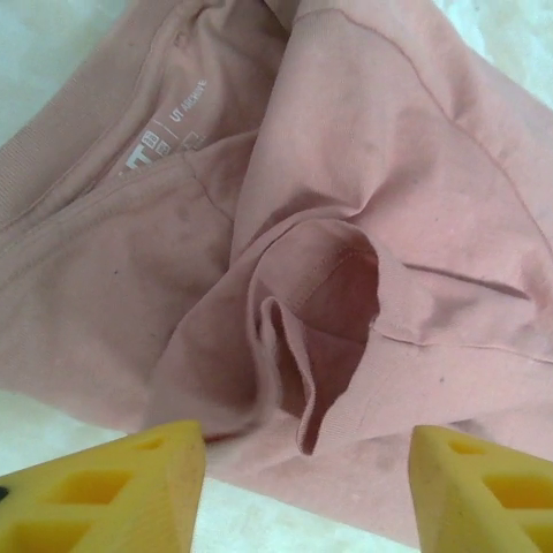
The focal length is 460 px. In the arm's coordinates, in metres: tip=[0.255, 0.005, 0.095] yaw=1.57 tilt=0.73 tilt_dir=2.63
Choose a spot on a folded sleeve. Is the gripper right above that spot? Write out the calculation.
Folded sleeve: at (324, 334)
Going straight down, the gripper lands at: (232, 411)
Gap right in the image ≈ 0.033 m
Gap up in the image ≈ 0.026 m
Image right, in the arm's axes = (cos(yaw), sin(yaw)) = (cos(1.57), sin(1.57)) = (0.001, 1.000)
Image up, in the arm's axes = (-sin(yaw), cos(yaw)) = (-1.000, 0.001)
Move = gap right × image right + gap up × image up = 0.033 × (0.001, 1.000) + 0.026 × (-1.000, 0.001) = (-0.026, 0.033) m
Target = tip + move = (0.255, 0.005) + (-0.026, 0.033) = (0.229, 0.038) m
Length of the move = √((-0.026)² + 0.033²) = 0.042 m
Lined up (within 0.02 m)? 0.042 ≥ 0.02, so no
